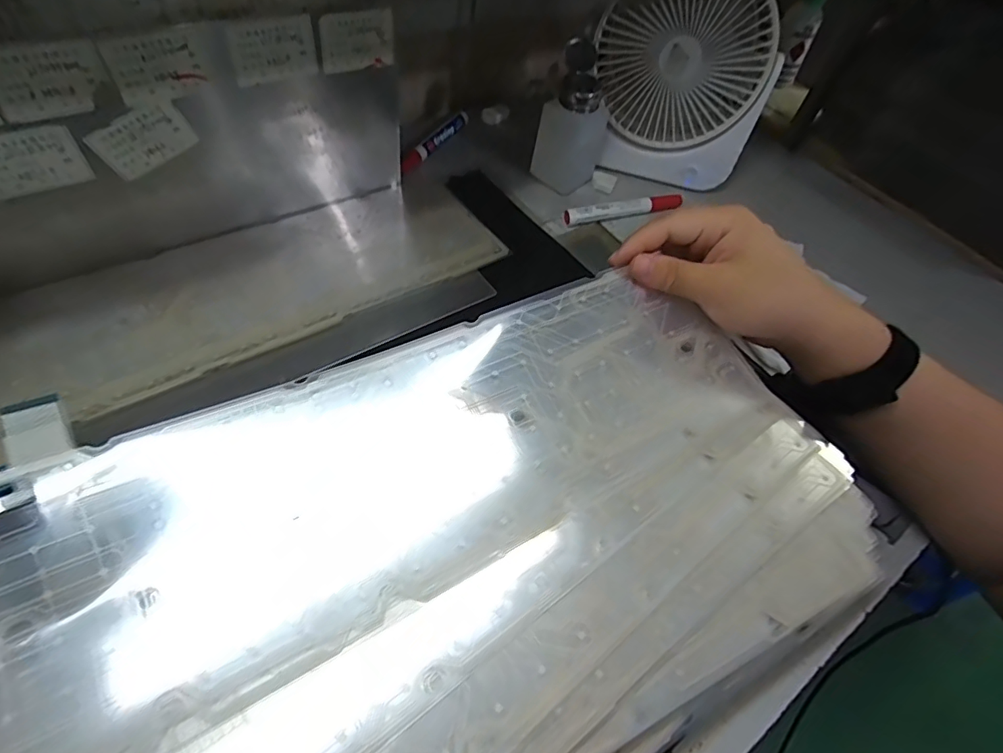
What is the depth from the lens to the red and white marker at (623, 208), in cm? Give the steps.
Edges: (563, 219), (683, 198)
Real size across the line of sight ≈ 12.5 cm
Size in pixels = sqrt((683 - 563)^2 + (219 - 198)^2) = 122 px
Focal length ≈ 510 px
Distance = focal length * real size / size in pixels = 510 * 12.5 / 122 = 52.3 cm
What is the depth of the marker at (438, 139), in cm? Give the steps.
Edges: (401, 170), (467, 114)
Real size across the line of sight ≈ 9.3 cm
Size in pixels = sqrt((467 - 401)^2 + (170 - 114)^2) = 87 px
Distance = focal length * real size / size in pixels = 510 * 9.3 / 87 = 54.5 cm
